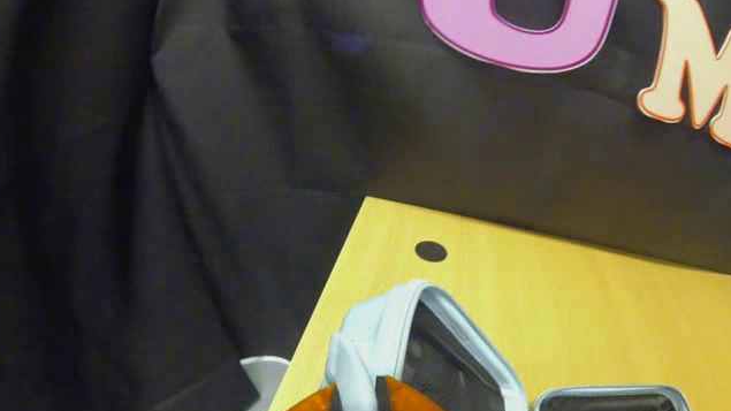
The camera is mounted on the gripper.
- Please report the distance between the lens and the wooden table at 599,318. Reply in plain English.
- The camera is separated from the wooden table at 599,318 by 18.4 inches.
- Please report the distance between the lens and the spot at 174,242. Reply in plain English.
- The camera is separated from the spot at 174,242 by 26.6 inches.
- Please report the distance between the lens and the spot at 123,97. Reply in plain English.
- The camera is separated from the spot at 123,97 by 18.9 inches.
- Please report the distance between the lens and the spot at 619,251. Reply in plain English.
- The camera is separated from the spot at 619,251 by 25.0 inches.
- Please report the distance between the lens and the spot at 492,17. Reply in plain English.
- The camera is separated from the spot at 492,17 by 17.5 inches.
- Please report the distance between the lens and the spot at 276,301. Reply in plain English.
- The camera is separated from the spot at 276,301 by 35.1 inches.
